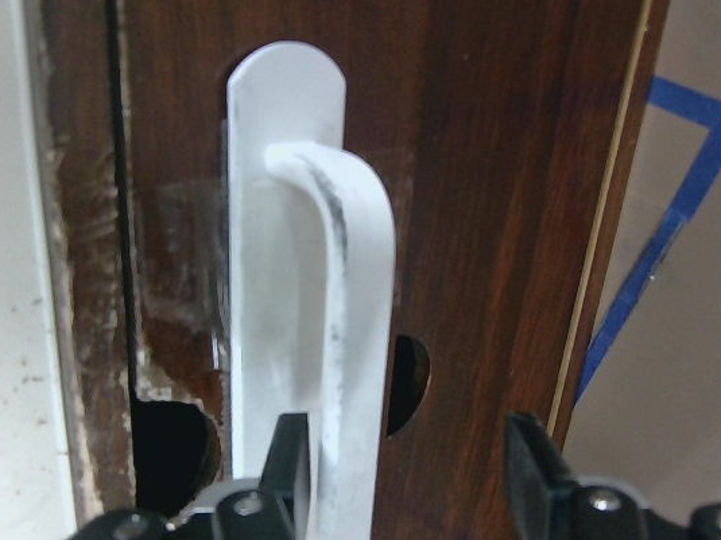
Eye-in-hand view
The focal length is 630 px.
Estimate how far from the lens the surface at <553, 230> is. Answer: It's about 228 mm away.
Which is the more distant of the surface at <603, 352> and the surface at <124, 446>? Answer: I think the surface at <603, 352>.
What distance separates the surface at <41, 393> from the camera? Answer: Approximately 139 mm.
